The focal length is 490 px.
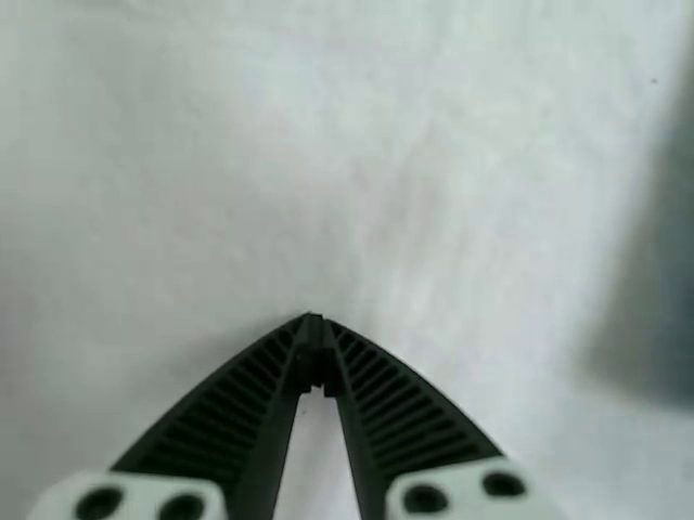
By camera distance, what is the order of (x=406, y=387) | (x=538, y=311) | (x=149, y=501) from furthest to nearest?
(x=538, y=311)
(x=406, y=387)
(x=149, y=501)

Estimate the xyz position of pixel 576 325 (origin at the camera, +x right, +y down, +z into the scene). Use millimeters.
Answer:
(56, 15, 120)

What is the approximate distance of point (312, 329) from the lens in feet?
0.381

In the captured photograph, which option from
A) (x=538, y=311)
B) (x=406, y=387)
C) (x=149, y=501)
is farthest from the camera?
(x=538, y=311)

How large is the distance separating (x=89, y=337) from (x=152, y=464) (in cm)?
6.2

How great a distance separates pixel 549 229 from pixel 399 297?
0.040m

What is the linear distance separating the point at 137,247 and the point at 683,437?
14.4 centimetres

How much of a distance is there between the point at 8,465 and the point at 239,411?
8.8 cm

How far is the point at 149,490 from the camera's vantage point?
0.238 ft

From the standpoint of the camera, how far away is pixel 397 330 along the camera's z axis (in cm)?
12.3

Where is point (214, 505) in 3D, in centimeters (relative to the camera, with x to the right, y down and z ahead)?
(-1.9, 3.5, 7.0)

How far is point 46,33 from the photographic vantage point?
12.6 cm

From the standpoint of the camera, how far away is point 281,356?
112mm

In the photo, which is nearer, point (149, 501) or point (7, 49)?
point (149, 501)

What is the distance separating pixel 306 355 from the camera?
109 mm

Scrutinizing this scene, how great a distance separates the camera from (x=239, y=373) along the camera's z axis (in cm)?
10.2

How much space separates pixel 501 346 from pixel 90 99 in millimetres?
121

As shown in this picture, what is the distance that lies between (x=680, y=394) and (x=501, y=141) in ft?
0.247

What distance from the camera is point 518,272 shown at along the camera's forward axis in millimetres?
120

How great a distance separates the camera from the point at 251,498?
0.079 m

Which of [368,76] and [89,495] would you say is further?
[368,76]

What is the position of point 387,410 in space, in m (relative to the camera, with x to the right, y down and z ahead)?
(0.008, 0.028, 0.093)

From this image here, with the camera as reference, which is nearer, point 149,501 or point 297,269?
point 149,501
